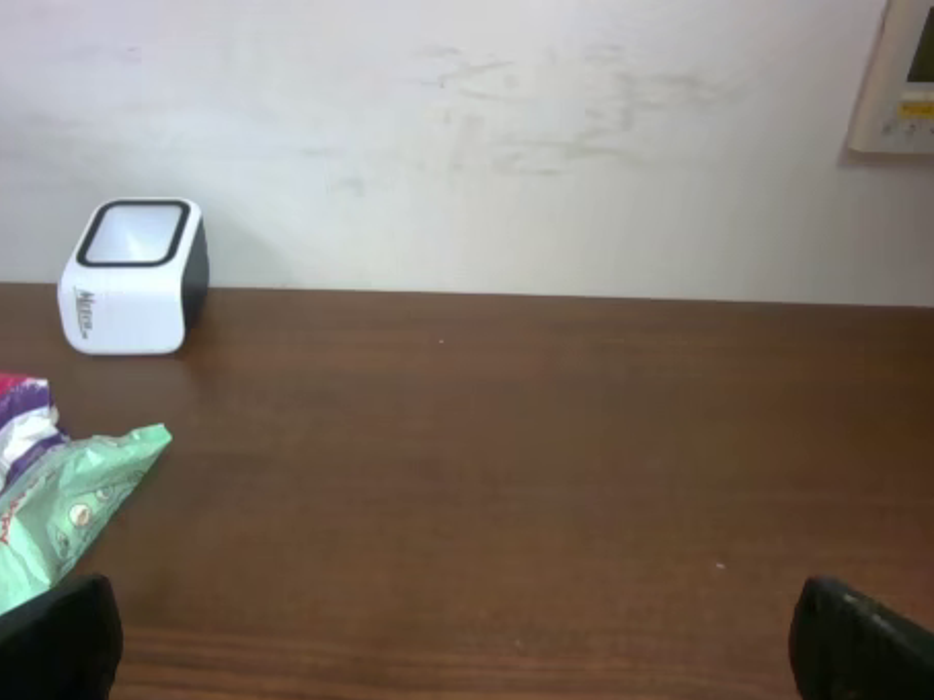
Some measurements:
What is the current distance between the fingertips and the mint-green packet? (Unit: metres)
0.268 metres
